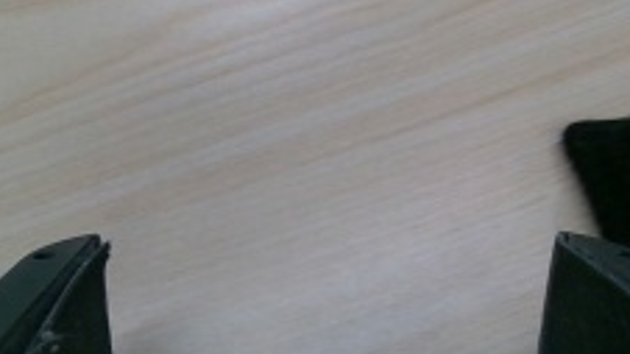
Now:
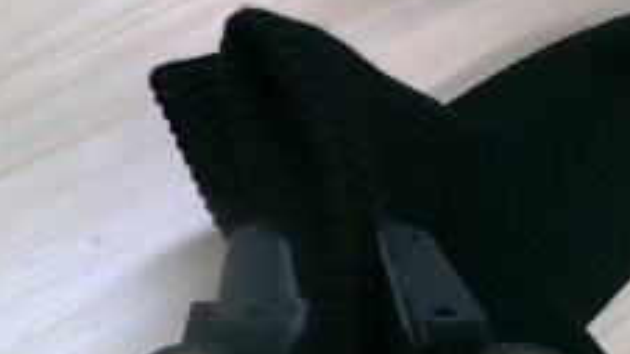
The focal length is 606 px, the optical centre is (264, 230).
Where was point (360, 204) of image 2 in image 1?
moved
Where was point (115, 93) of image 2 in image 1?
[599, 31]
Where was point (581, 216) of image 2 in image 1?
out of view
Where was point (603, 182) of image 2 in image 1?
out of view
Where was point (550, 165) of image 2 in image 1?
out of view
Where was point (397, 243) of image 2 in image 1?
on the gripper
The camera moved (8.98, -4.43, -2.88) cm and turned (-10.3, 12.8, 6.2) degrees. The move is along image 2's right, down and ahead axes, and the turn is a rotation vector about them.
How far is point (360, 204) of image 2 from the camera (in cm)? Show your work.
Same point in image 1: it moved, so can't triangulate
Depth by eye ≈ 9.7 cm
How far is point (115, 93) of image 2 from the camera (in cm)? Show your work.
Same point in image 1: (599, 31)
Lens distortion: small
Without the rotation = (599, 31) rotated by (10.3, -12.8, -6.2) degrees = (430, -103)
Disparity in x = 430 − 115 = 315 px
Pixels from centre = 430 − 264 = 166 px
Depth = (focal length × move right − pixels from centre × move ahead) / disparity = (606 × 8.98 − 166 × (-2.88)) / 315 = (5441.88 − (-478.08)) / 315 = 5919.96 / 315 = 18.8 cm
